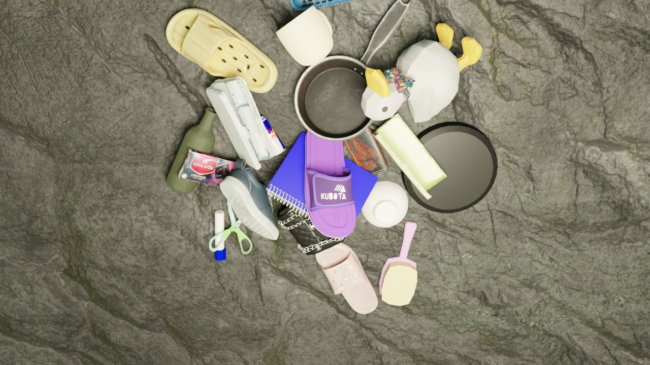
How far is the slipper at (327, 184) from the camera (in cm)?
101.9
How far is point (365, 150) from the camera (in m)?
1.083
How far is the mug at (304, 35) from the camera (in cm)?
98.5
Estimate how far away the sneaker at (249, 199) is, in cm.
111.3
